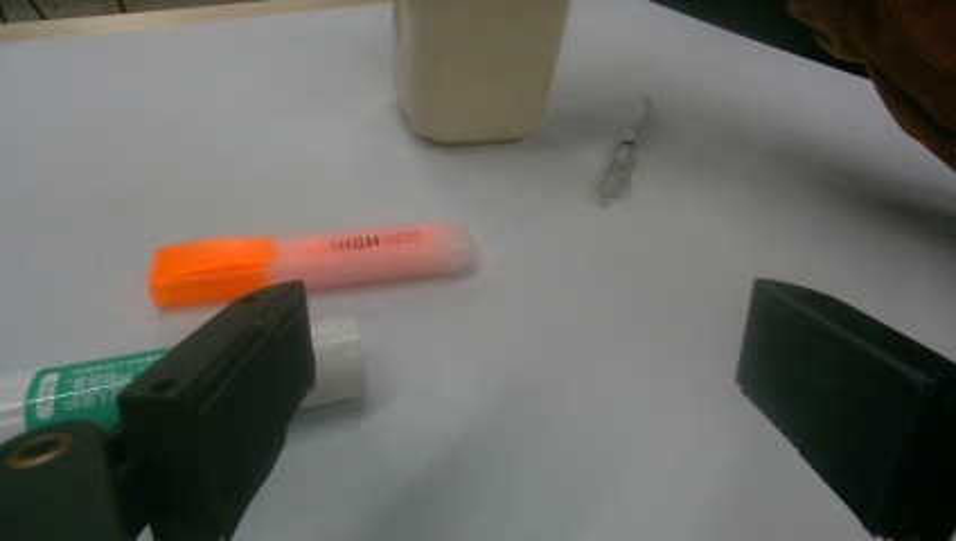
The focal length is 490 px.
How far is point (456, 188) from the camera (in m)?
0.258
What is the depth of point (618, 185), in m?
0.280
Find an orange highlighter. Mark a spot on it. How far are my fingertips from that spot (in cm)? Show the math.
Where the fingertips would meet: pixel (520, 303), depth ≈ 11.4 cm
Orange highlighter: pixel (208, 271), depth ≈ 17.6 cm
Ahead = object depth - fingertip depth = 17.6 - 11.4 = 6.2 cm
Right of the fingertips ≈ -10.7 cm
Down from the fingertips ≈ -0.7 cm
Total distance = √(ahead² + right² + down²) = √(6.2² + (-10.7)² + (-0.7)²) = 12.4 cm
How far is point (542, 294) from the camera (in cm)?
21.0
